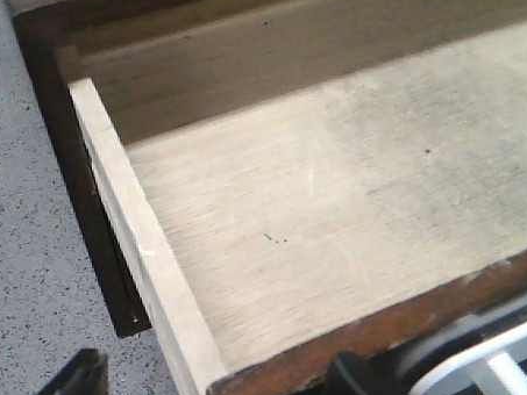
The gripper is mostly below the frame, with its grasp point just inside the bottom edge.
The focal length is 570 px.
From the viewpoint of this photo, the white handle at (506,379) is fifteen centimetres away.
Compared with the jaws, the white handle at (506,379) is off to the right.
